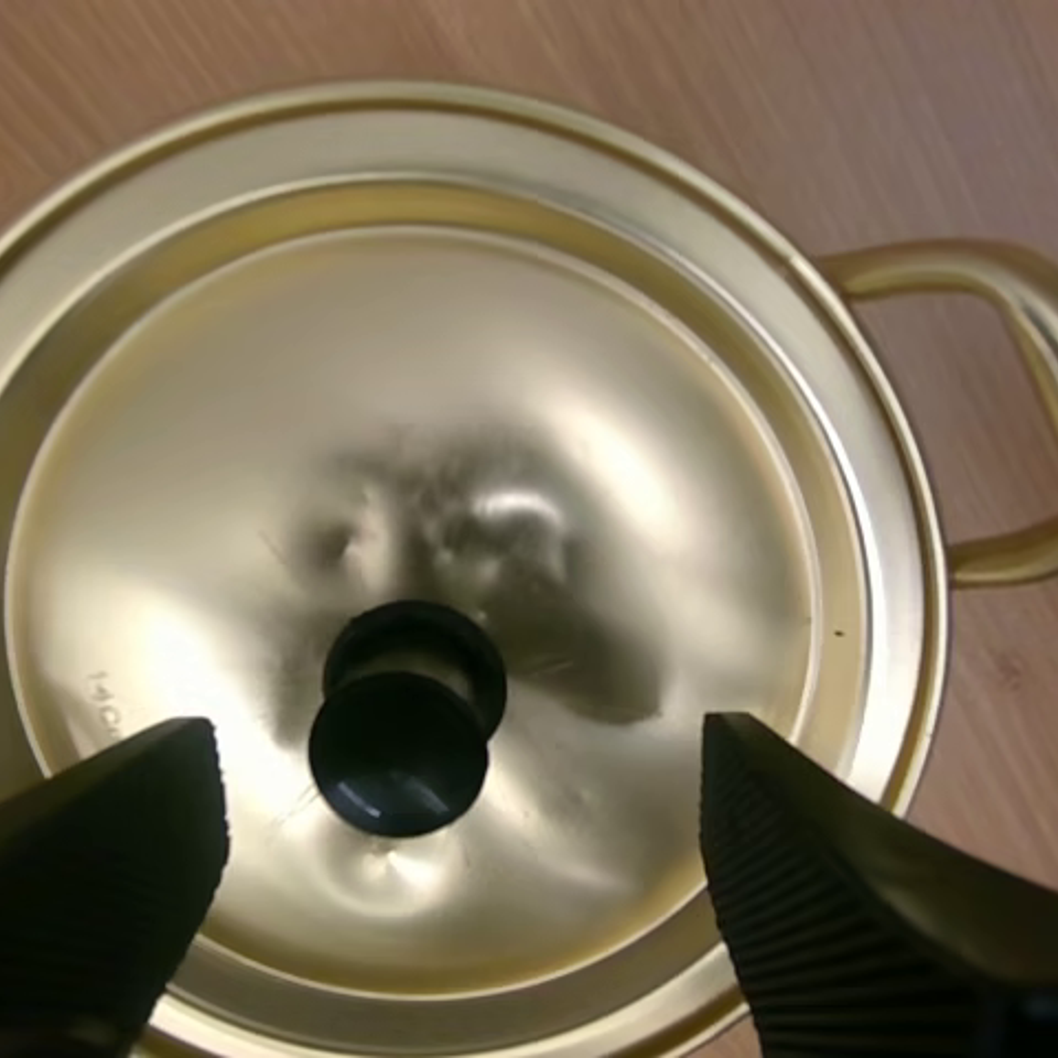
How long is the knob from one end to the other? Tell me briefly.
Best guess, 0.036 m.
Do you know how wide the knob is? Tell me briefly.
0.023 m
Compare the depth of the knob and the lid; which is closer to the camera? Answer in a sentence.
That's the knob.
